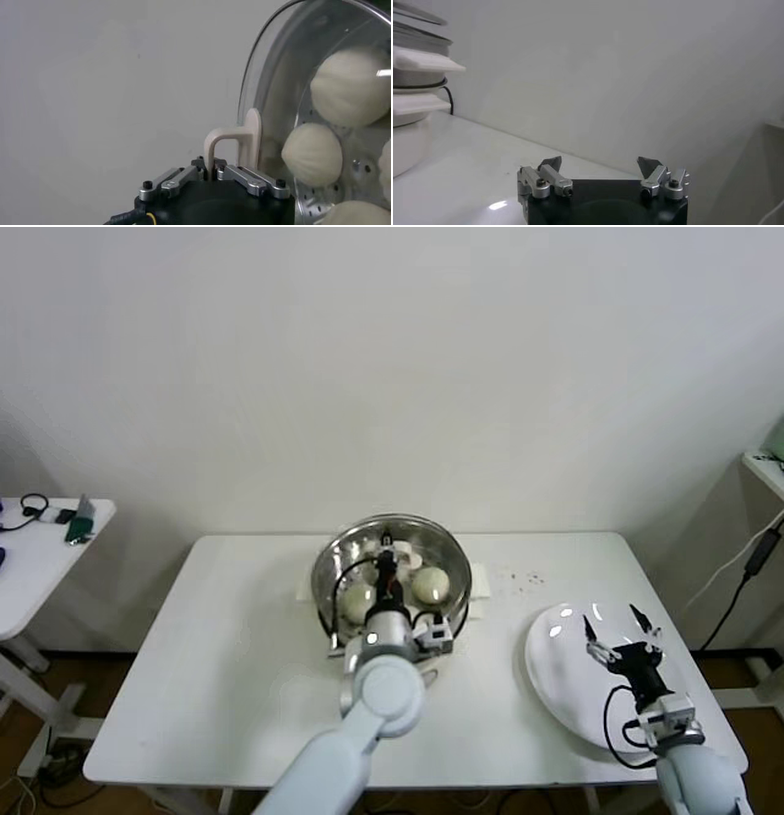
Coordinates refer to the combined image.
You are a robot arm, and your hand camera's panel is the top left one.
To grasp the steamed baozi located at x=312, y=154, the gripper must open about 7.0 centimeters.
